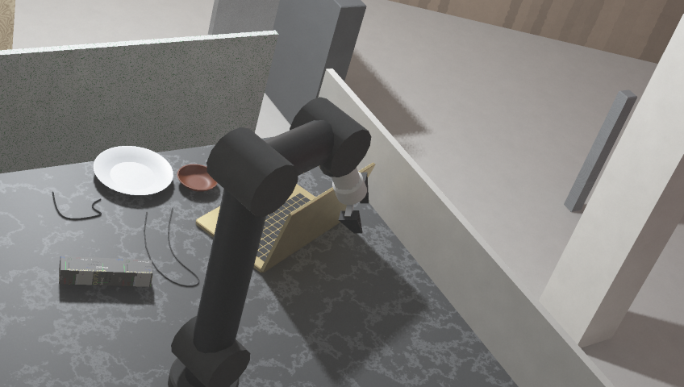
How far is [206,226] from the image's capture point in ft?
7.819

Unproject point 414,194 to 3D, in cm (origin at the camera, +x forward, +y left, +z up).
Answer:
(245.9, -17.3, -0.3)

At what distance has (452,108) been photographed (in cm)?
495.6

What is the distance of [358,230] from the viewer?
81.00 inches

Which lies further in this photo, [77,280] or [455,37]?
[455,37]

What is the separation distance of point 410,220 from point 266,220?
343mm

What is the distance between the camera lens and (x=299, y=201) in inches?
100.05

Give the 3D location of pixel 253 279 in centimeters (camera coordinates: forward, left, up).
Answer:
(230.3, 19.6, -19.0)

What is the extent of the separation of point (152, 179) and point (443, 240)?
2.313 ft

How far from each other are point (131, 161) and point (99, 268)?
0.425 m

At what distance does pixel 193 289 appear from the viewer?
2.234 m

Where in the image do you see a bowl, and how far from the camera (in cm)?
(196, 177), 252.7 cm

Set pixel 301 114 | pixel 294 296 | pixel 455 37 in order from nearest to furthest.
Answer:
pixel 301 114
pixel 294 296
pixel 455 37

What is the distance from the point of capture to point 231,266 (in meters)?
1.781

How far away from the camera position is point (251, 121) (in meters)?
3.089

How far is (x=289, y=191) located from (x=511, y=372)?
2.658 ft

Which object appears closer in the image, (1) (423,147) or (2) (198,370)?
(2) (198,370)

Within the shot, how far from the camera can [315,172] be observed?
105.25 inches
